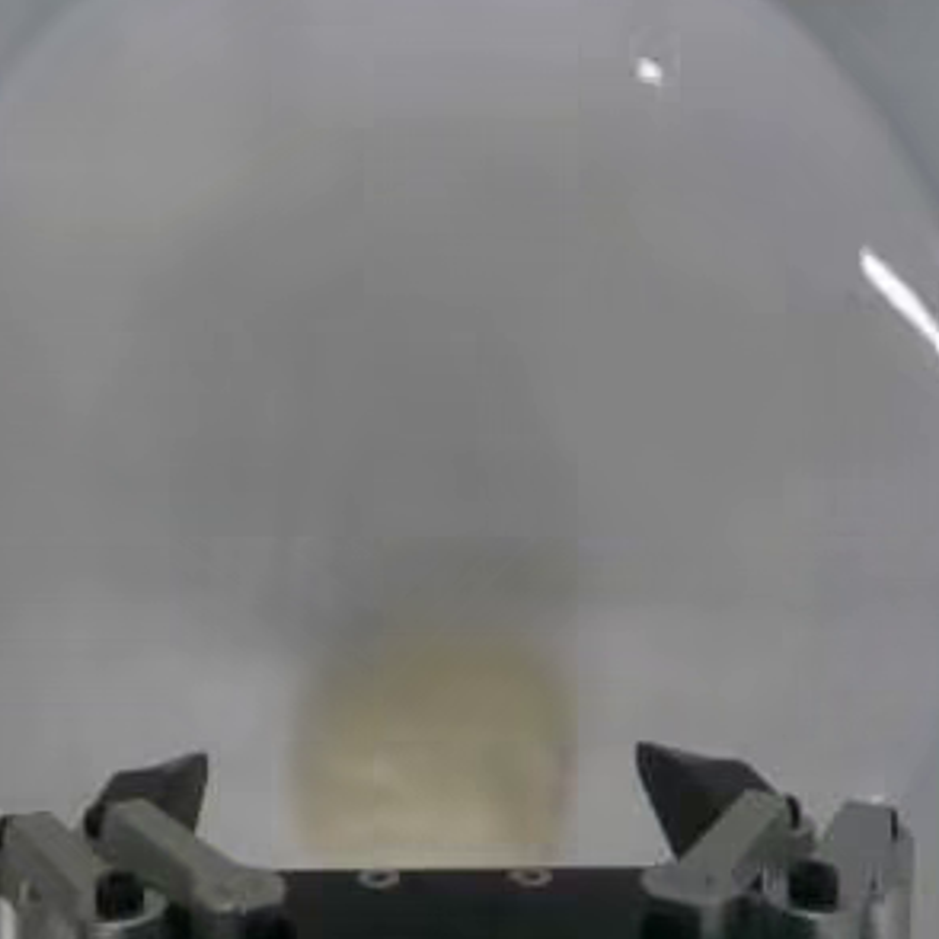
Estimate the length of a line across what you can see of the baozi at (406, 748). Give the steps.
True size ≈ 8.2 cm
Edges: (295, 748), (573, 748)
Apparent size = 573 - 295 = 278 px
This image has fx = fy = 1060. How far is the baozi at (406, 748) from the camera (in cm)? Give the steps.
Depth = focal length * true size / apparent size = 1060 * 8.2 / 278 = 31.3 cm
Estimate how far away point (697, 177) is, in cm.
30.2
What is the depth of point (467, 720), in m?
0.302
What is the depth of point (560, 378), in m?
0.303
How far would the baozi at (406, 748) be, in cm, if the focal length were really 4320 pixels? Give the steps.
Depth = focal length * true size / apparent size = 4320 * 8.2 / 278 = 127.4 cm
